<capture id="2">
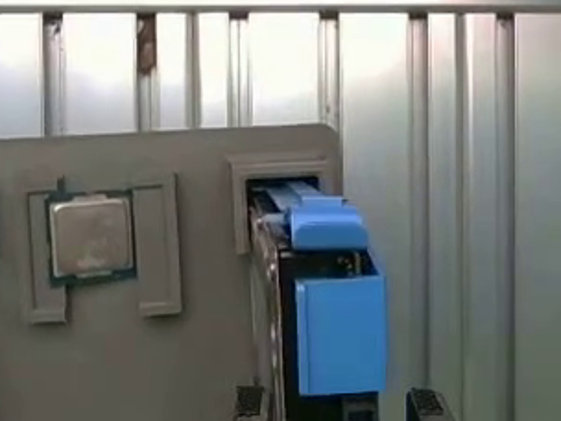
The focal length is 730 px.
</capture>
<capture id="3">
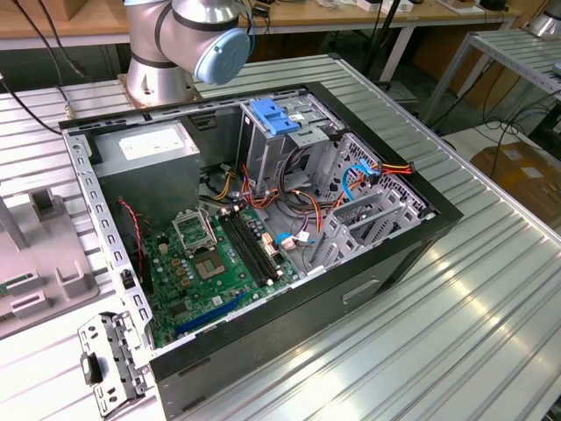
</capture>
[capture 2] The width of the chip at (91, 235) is 32 millimetres.
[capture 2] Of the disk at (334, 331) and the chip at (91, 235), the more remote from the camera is the chip.
